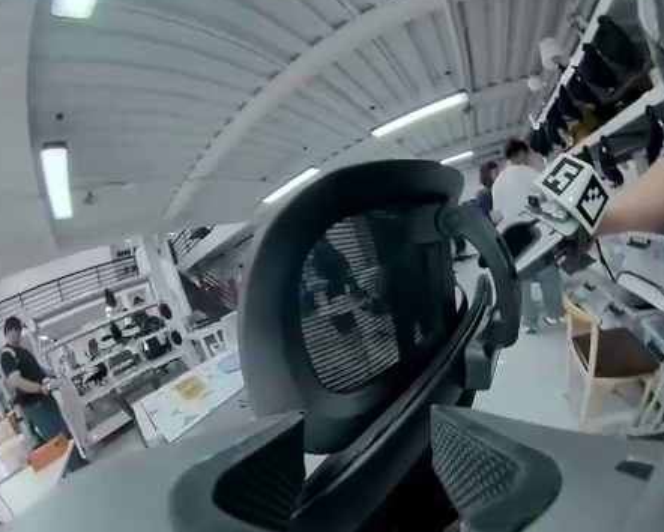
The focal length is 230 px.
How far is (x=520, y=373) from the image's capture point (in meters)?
1.15

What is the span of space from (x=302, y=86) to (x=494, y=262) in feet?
8.80

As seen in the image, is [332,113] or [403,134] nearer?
[332,113]

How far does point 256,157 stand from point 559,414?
4175 mm

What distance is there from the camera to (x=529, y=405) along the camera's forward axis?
34.20 inches

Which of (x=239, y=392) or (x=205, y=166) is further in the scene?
(x=205, y=166)

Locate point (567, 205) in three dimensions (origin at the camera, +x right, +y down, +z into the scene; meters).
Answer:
(0.276, -0.084, 0.185)

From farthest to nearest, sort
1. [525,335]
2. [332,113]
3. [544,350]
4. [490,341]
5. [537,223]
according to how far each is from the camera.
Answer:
[332,113], [525,335], [544,350], [537,223], [490,341]

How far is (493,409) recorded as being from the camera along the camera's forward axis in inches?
38.93

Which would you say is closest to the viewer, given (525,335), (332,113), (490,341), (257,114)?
(490,341)

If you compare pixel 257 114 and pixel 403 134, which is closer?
pixel 257 114

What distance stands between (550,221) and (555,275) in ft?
6.60

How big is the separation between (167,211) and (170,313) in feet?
5.84

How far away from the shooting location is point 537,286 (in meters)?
1.58

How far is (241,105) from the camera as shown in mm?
2085

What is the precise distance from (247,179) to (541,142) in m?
4.03

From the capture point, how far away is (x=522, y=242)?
272 millimetres

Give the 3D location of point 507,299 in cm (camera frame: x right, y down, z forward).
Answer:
(17.4, 3.1, 18.4)

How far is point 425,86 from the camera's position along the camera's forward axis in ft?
7.64

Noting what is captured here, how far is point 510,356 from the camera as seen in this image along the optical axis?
136.3cm

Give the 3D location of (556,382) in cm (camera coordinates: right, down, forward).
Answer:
(141.1, 71.5, 89.5)

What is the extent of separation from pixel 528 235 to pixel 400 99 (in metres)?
3.23

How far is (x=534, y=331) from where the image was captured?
1.49m
